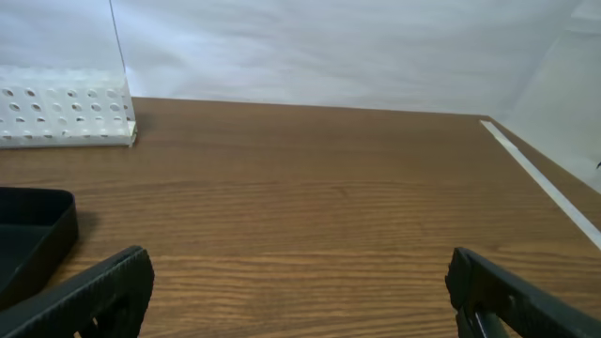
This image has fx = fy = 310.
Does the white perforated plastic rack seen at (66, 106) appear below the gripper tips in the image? No.
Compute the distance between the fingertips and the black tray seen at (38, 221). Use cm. Estimated at 33.9cm.
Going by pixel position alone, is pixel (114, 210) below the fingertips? No.
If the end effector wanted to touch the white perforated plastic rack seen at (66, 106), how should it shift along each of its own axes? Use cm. Move the gripper 30.8cm to the left, 3.9cm down and 30.9cm forward.
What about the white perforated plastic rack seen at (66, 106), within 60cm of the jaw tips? Yes
